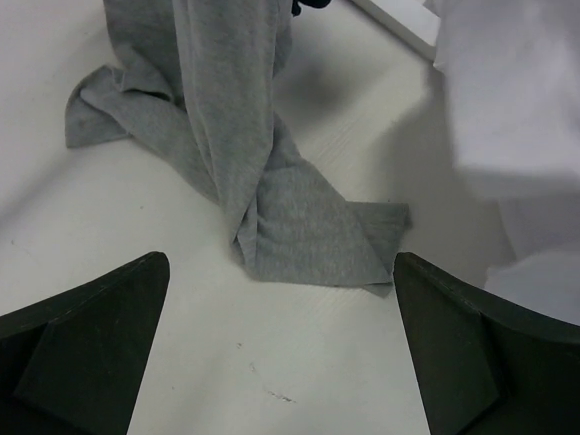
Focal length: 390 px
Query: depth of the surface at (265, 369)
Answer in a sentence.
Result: Seen from the camera, the surface at (265, 369) lies at a depth of 305 millimeters.
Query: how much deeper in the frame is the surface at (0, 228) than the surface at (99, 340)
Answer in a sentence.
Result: The surface at (0, 228) sits deeper in the scene than the surface at (99, 340), by 264 millimeters.
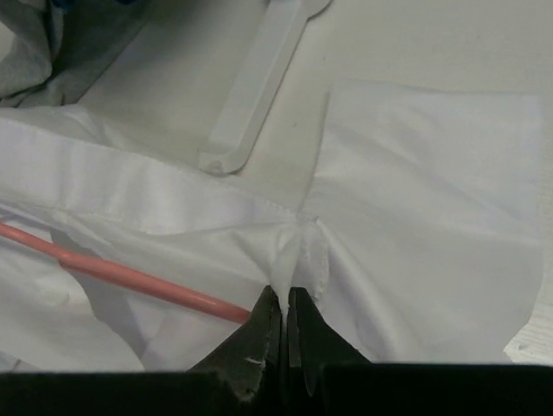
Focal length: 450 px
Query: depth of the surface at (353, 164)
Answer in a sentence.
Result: Seen from the camera, the surface at (353, 164) lies at a depth of 315 millimeters.
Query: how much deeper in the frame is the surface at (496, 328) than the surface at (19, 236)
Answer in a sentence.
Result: The surface at (496, 328) sits deeper in the scene than the surface at (19, 236), by 75 millimeters.
